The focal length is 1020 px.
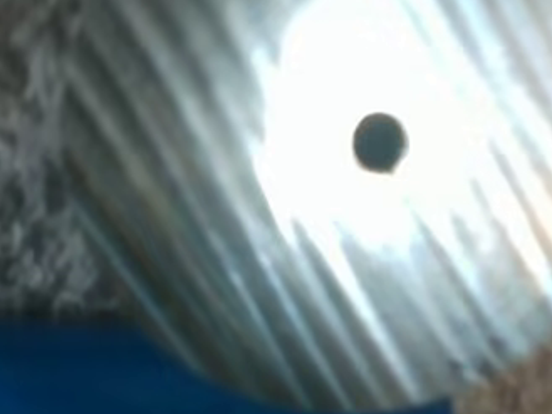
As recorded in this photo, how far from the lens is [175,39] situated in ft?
0.260

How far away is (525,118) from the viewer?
0.084 m

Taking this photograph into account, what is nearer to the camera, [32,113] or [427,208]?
[427,208]

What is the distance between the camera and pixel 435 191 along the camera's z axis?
0.085m

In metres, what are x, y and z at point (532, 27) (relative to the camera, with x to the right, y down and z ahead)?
(0.021, -0.015, 0.082)

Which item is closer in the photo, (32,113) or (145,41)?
(145,41)

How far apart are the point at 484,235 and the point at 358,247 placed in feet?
0.036

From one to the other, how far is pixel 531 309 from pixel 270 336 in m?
0.023

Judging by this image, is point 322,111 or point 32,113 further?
point 32,113

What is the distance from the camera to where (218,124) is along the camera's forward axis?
0.082 metres

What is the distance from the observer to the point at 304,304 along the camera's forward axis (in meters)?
0.087

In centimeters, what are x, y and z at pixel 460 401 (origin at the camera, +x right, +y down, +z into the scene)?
(2.2, 2.4, 12.2)

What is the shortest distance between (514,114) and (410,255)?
0.58 inches

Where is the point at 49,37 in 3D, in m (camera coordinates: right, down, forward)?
(-0.022, -0.017, 0.105)

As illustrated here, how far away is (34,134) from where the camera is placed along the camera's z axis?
108 mm

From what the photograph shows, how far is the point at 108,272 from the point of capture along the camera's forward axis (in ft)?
0.277

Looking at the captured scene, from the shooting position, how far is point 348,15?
8.0cm

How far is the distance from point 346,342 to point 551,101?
0.027 m

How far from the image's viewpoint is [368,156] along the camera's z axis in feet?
0.275
